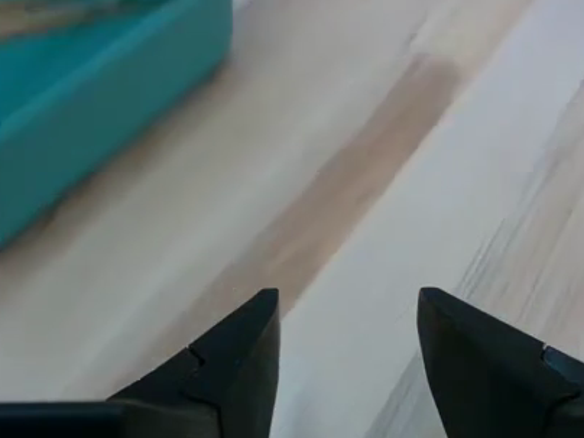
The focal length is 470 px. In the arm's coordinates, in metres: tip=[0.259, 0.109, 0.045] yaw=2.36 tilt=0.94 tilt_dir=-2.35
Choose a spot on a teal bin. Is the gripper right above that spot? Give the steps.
Teal bin: at (0, 96)
Going straight down, the gripper lands at: (339, 375)
Offset right in the picture ~ -0.159 m
Offset up in the picture ~ 0.133 m
Picture right, in the arm's axes = (cos(yaw), sin(yaw)) = (cos(2.36), sin(2.36)) = (-0.710, 0.704)
Picture up, in the arm's axes = (-sin(yaw), cos(yaw)) = (-0.704, -0.710)
Move = offset right * picture right + offset up * picture up = -0.159 * (-0.710, 0.704) + 0.133 * (-0.704, -0.710) = (0.019, -0.206) m
New position = tip + move = (0.259, 0.109) + (0.019, -0.206) = (0.278, -0.097) m
Distance to move = sqrt(0.019**2 + (-0.206)**2) = 0.207 m
Lined up (within 0.02 m)? 0.207 >= 0.02, so no
